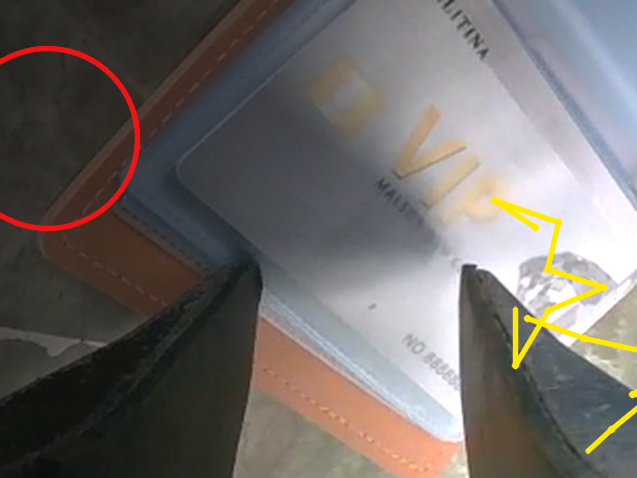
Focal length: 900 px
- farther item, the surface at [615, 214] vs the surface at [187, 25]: the surface at [615, 214]
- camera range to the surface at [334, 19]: 5 in
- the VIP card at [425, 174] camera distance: 6 in
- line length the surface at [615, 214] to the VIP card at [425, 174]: 2 in
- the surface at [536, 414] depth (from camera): 3 in
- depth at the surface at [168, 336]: 4 in
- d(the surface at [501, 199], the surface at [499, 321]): 2 in
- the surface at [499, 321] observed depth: 4 in
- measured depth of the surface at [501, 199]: 6 in
